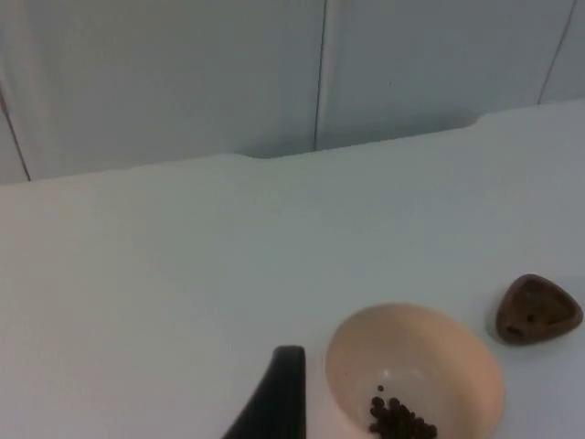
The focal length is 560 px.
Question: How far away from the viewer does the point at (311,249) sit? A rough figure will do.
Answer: 0.66 metres.

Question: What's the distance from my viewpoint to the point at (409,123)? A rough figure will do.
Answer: 0.88 metres.

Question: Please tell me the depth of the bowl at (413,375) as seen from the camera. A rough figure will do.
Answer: 0.53 metres.

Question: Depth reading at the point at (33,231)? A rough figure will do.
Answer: 0.66 metres.

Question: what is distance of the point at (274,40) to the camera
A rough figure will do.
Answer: 0.71 metres.

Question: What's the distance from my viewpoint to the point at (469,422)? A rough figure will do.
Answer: 0.48 metres.

